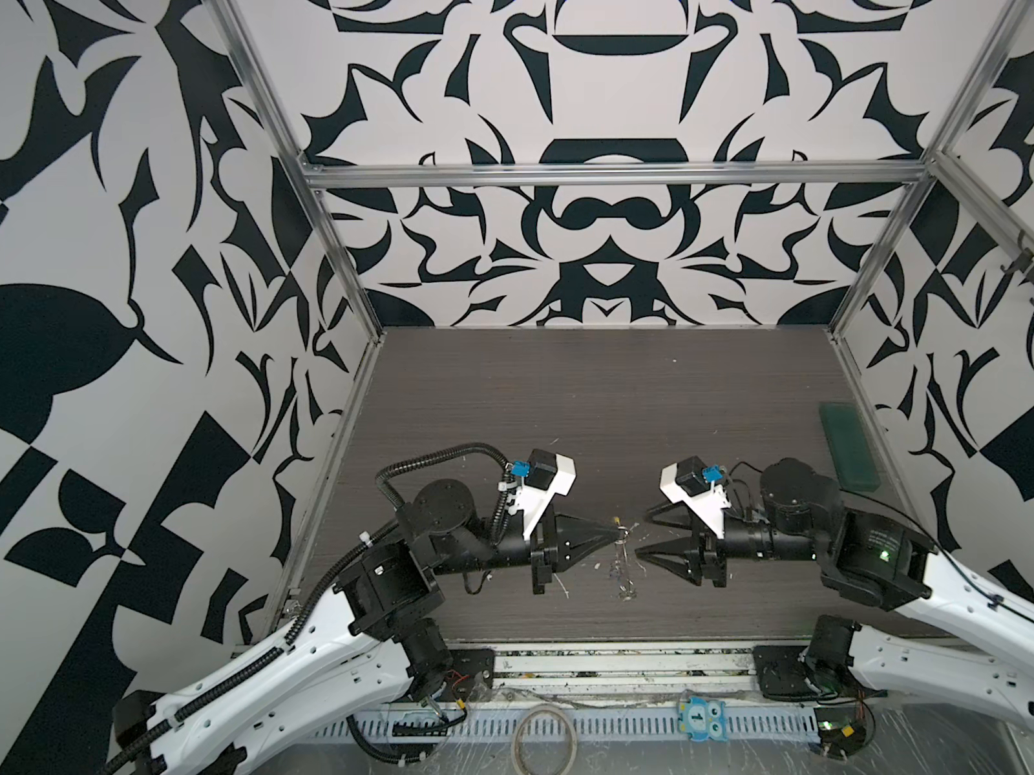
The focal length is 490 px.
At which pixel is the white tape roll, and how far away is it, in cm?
(543, 706), 72.4 cm
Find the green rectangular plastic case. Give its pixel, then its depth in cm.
(855, 463), 97.6 cm
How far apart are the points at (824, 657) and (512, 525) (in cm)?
47.1
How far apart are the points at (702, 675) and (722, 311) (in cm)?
81.1
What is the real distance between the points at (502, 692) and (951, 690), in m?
0.581
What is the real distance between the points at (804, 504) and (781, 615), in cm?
46.8
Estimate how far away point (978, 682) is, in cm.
53.2
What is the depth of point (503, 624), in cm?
80.4
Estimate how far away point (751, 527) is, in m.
0.533
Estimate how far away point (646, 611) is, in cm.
82.2
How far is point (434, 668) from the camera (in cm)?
65.2
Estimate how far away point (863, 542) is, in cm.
48.3
